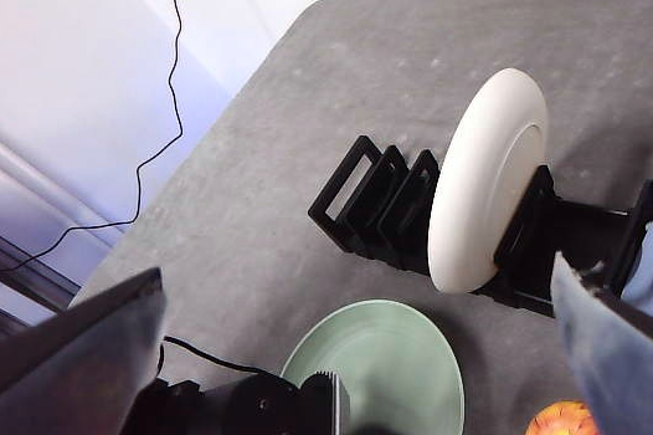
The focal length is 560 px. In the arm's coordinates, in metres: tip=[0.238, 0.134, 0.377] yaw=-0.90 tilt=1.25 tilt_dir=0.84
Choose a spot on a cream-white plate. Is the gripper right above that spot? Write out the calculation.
Cream-white plate: pixel (488, 178)
Where the gripper would land: below the image
Gap right in the image ≈ 0.011 m
Gap up in the image ≈ 0.218 m
Image right, in the arm's axes = (cos(yaw), sin(yaw)) = (cos(-0.90), sin(-0.90)) = (0.622, -0.783)
Image up, in the arm's axes = (-sin(yaw), cos(yaw)) = (0.783, 0.622)
Move = gap right * image right + gap up * image up = 0.011 * (0.622, -0.783) + 0.218 * (0.783, 0.622) = (0.178, 0.127) m
New position = tip + move = (0.238, 0.134) + (0.178, 0.127) = (0.416, 0.261) m
Length of the move = sqrt(0.178^2 + 0.127^2) = 0.219 m
Lined up (within 0.02 m)? 0.219 >= 0.02, so no
